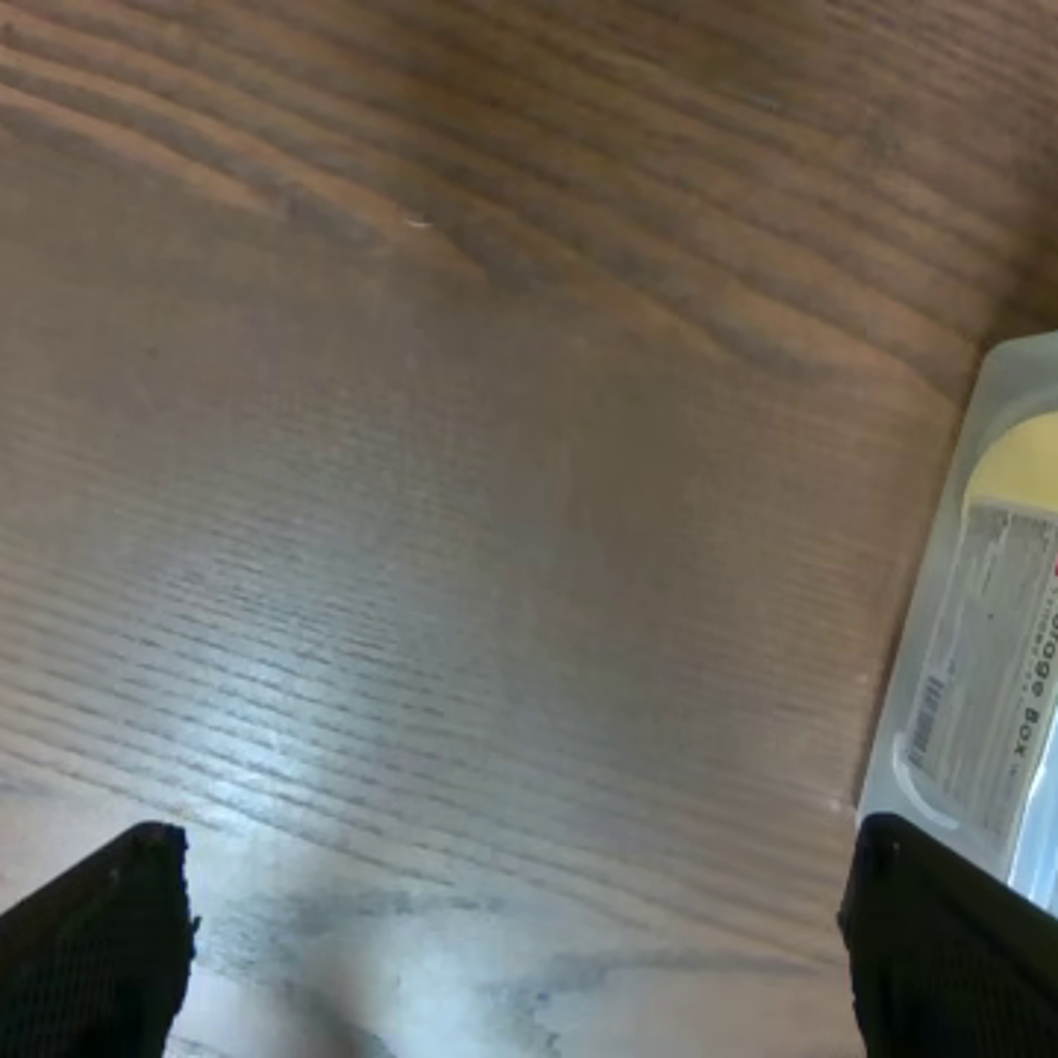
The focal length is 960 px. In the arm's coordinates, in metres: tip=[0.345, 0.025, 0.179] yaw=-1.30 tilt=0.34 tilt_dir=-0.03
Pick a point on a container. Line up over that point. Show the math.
Container: pixel (994, 677)
Spot straight below the gripper: (430, 556)
Error right in the picture ≈ 0.139 m
Error up in the picture ≈ -0.021 m
Picture right, in the arm's axes = (cos(yaw), sin(yaw)) = (cos(-1.30), sin(-1.30)) = (0.267, -0.964)
Picture up, in the arm's axes = (-sin(yaw), cos(yaw)) = (0.964, 0.267)
Move = error right · picture right + error up · picture up = 0.139 · (0.267, -0.964) + (-0.021) · (0.964, 0.267) = (0.017, -0.140) m
Target = tip + move = (0.345, 0.025) + (0.017, -0.140) = (0.362, -0.115) m
Length of the move = √(0.017² + (-0.140)²) = 0.141 m
Lined up before the move (within 0.02 m)? 0.141 ≥ 0.02, so no
